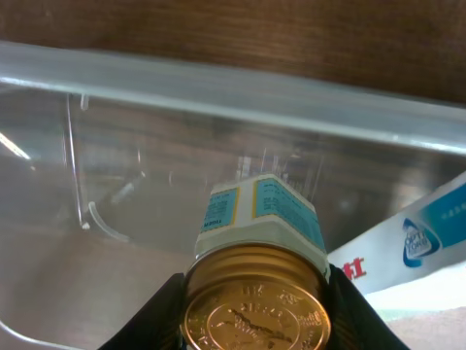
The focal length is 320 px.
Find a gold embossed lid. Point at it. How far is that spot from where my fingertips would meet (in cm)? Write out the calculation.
Where the fingertips would meet: pixel (239, 289), depth ≈ 9.5 cm
Gold embossed lid: pixel (254, 285), depth ≈ 7.5 cm
Forward = object depth - fingertip depth = 7.5 - 9.5 = -2.0 cm
Right of the fingertips ≈ 0.4 cm
Down from the fingertips ≈ -0.8 cm
Straight-line distance = sqrt(forward^2 + right^2 + down^2) = sqrt((-2.0)^2 + 0.4^2 + (-0.8)^2) = 2.2 cm
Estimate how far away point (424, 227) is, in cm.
11.4
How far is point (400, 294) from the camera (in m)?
0.120
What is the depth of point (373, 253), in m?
0.130
